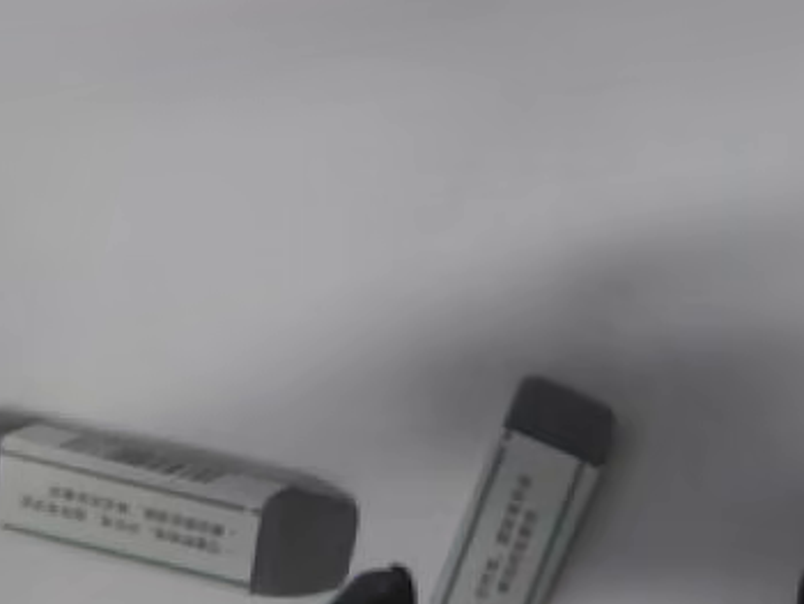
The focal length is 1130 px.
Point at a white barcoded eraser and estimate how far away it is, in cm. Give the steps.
Pixel: (536, 488)
Edges: (454, 551), (549, 592)
Apparent size = sqrt((549 - 454)^2 + (592 - 551)^2) = 103 px
Actual size ≈ 1.6 cm
Distance from the camera = focal length * actual size / apparent size = 1130 * 1.6 / 103 = 17.6 cm
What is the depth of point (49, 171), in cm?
18.3
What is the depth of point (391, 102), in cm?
17.4
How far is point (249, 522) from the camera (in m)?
0.17
